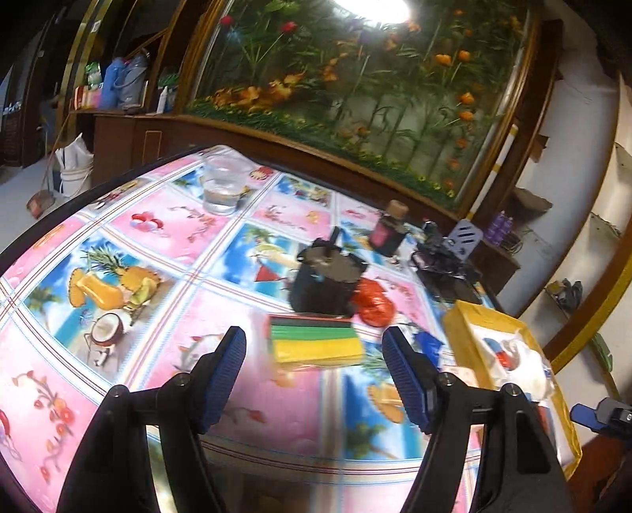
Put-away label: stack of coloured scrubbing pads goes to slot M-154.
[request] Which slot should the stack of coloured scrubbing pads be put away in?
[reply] It should be put away in slot M-154.
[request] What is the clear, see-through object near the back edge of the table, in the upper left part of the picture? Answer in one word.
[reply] Cup
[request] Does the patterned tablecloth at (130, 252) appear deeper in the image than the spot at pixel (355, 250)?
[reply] No.
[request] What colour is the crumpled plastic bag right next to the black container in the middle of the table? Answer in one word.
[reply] Red
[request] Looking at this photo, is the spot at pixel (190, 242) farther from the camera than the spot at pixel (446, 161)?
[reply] No.
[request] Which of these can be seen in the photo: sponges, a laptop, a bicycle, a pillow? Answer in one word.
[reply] Sponges
